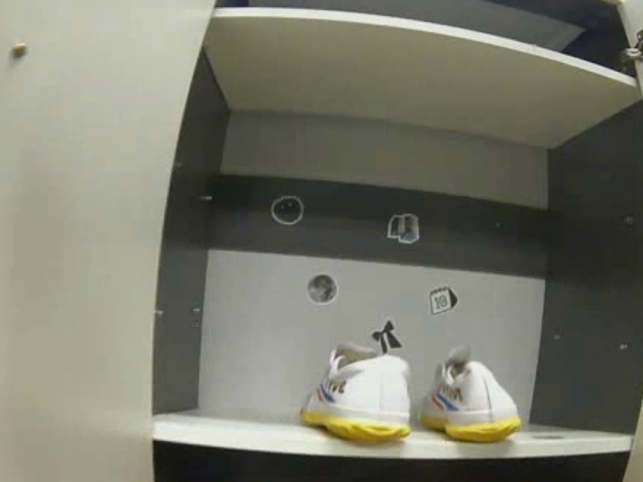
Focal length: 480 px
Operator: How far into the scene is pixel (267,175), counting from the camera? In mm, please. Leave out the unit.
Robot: 634
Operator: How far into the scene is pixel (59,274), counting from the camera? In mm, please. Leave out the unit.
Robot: 213
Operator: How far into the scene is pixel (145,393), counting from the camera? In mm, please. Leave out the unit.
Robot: 338
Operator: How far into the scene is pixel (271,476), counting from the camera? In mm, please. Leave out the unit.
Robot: 567
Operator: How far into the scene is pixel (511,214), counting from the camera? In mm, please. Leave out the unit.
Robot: 629
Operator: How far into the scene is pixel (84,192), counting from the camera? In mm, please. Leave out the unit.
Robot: 236
